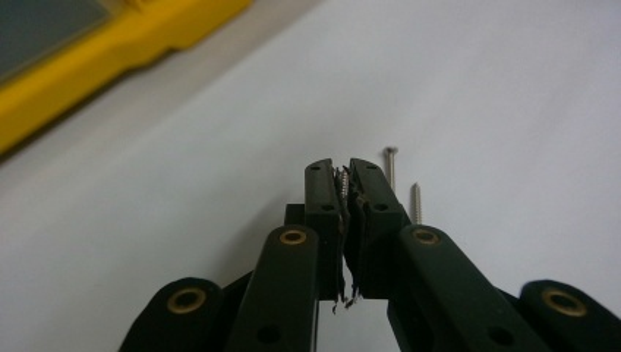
Question: Where along the depth axis is pixel (205, 214), counting from the camera? [inches] No need to be exact. Leave out the unit.
Answer: 5

Question: Where along the depth axis is pixel (327, 173), counting from the camera? [inches] No need to be exact. Leave out the unit.
Answer: 4

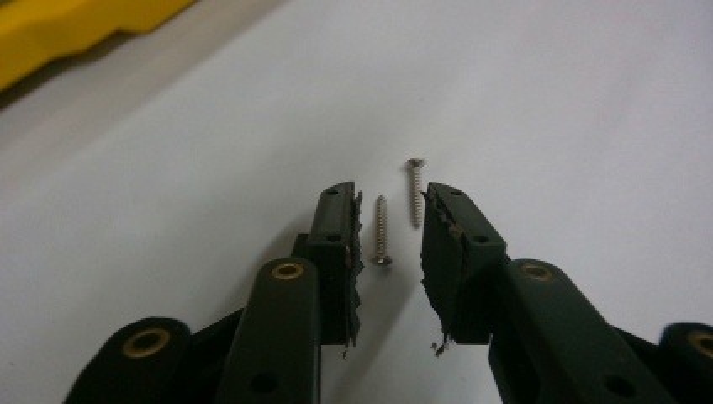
Question: Where along the depth axis is pixel (24, 334), counting from the camera? [inches] No need to be exact. Leave out the unit.
Answer: 4

Question: Where along the depth axis is pixel (496, 318), counting from the camera? [inches] No need to be exact. Leave out the unit.
Answer: 3

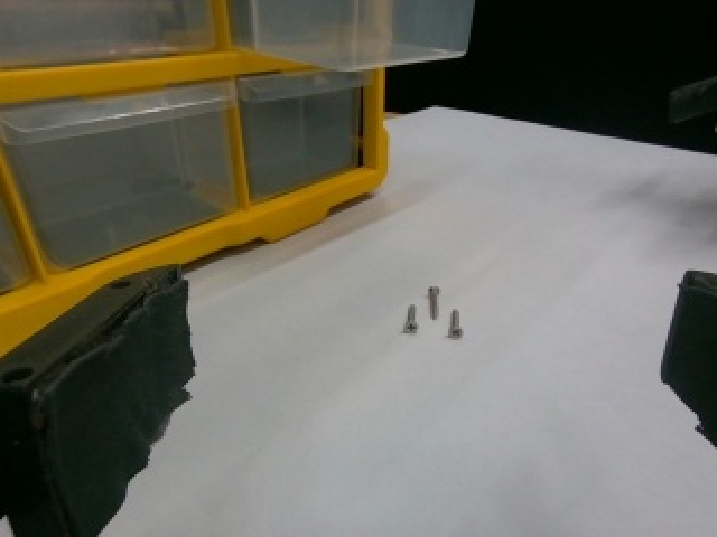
Question: Where along the depth axis is pixel (52, 258), counting from the camera? [inches] No need to be exact. Leave out the unit.
Answer: 10

Question: Where along the depth axis is pixel (225, 213), counting from the camera? [inches] No need to be exact. Leave out the unit.
Answer: 12

